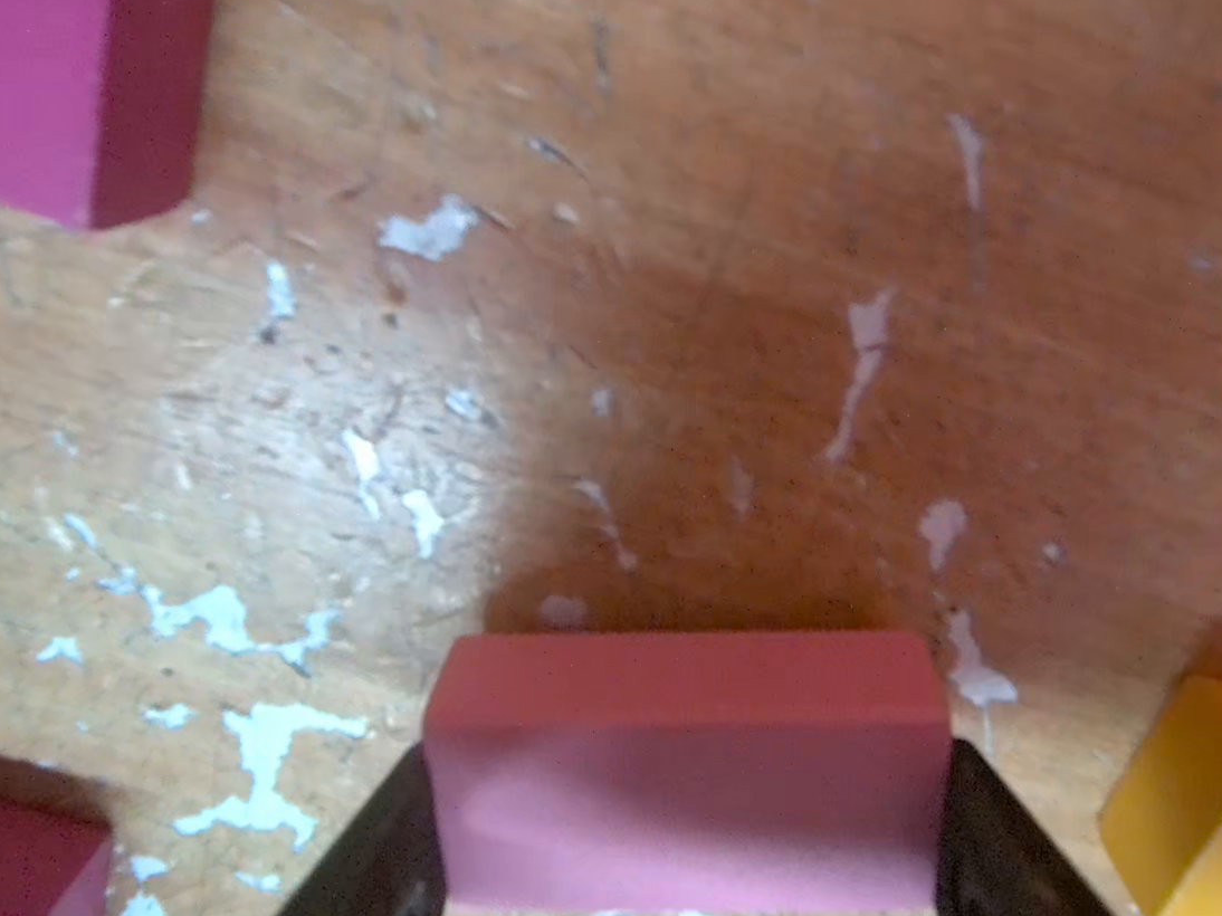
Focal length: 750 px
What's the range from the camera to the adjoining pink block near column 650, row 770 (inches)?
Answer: About 3.4 in
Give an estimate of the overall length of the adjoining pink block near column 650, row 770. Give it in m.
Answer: About 0.059 m
